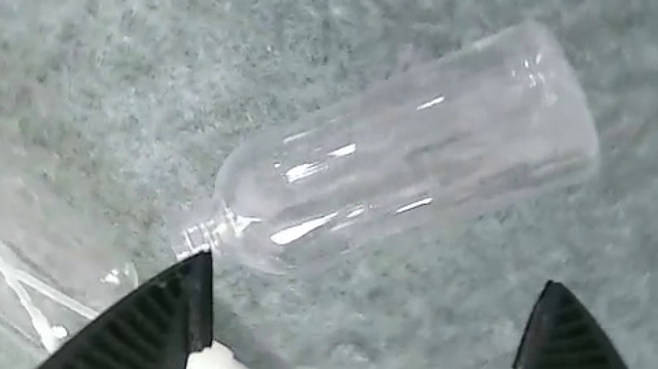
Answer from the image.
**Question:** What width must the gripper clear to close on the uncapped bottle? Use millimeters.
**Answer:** That'd be about 46 millimeters.

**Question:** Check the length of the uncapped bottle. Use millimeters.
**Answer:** It comes to about 129 millimeters.

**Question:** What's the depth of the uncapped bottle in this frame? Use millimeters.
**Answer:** Looks like 188 millimeters.

